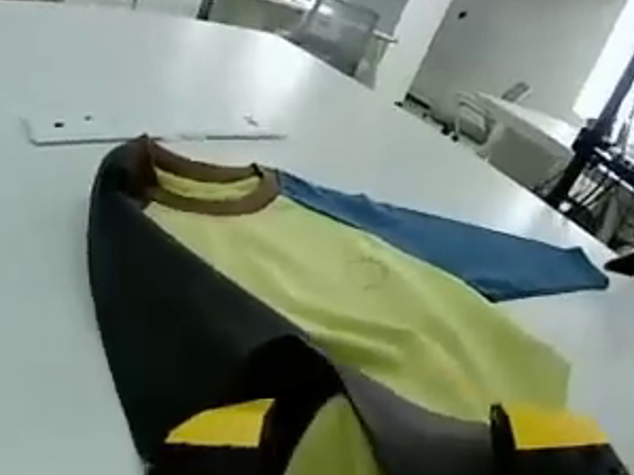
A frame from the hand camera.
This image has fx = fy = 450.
the point at x=601, y=323 or the point at x=196, y=39 in front:
the point at x=601, y=323
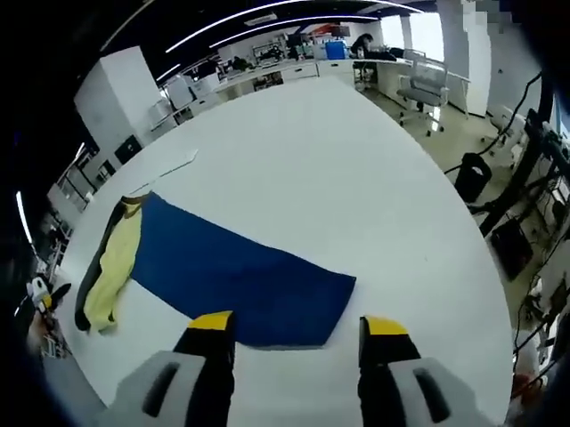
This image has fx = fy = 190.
the blue panel at x=240, y=276 or the white sheet at x=169, y=169 in front:
the blue panel
